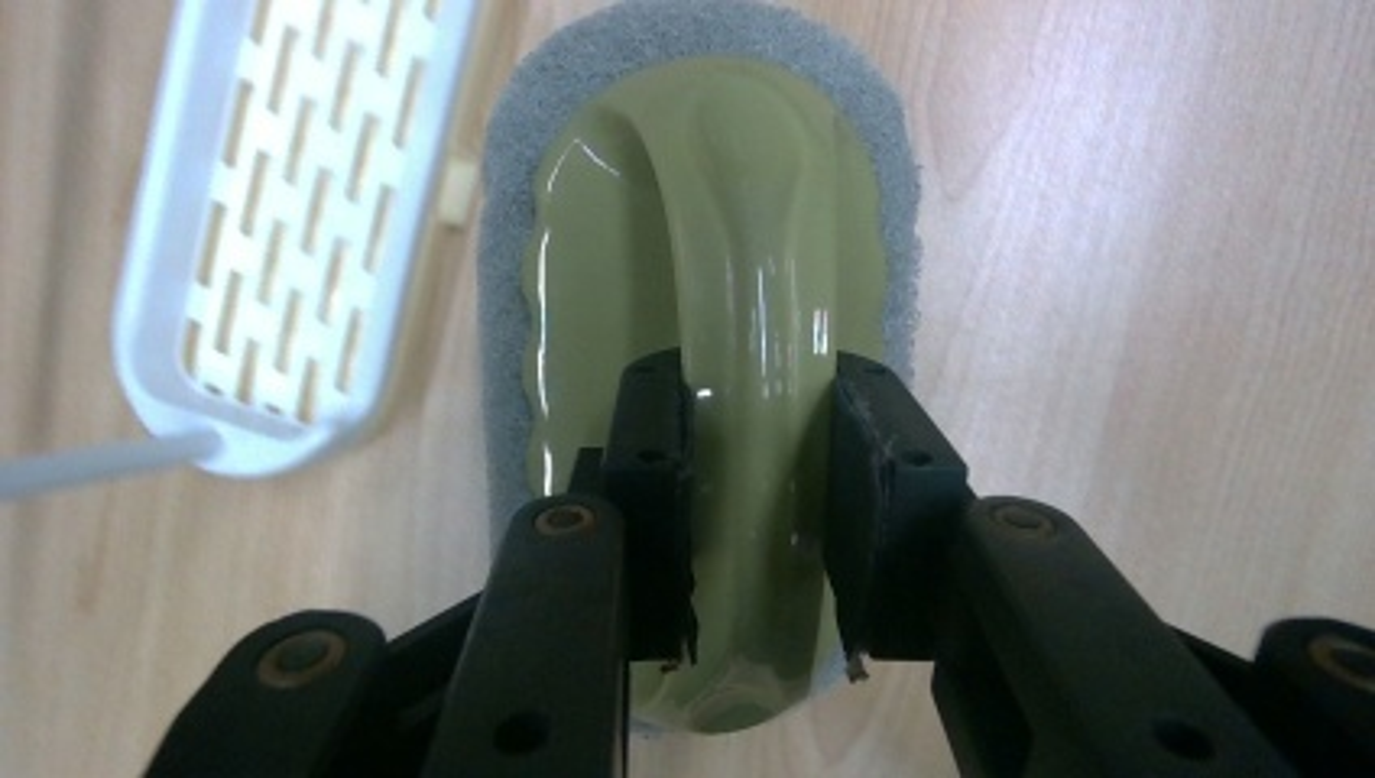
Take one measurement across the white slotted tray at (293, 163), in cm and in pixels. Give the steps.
True size ≈ 7.0 cm
Edges: (138, 211), (401, 313)
Apparent size = √((401 - 138)² + (313 - 211)²) = 282 px
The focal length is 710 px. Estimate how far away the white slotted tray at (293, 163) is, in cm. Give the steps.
Distance = focal length × true size / apparent size = 710 × 7.0 / 282 = 17.6 cm
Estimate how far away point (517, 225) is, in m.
0.12
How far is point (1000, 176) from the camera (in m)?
0.17
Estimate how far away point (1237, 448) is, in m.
0.17
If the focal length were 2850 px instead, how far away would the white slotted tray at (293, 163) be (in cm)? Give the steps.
Distance = focal length × true size / apparent size = 2850 × 7.0 / 282 = 70.7 cm
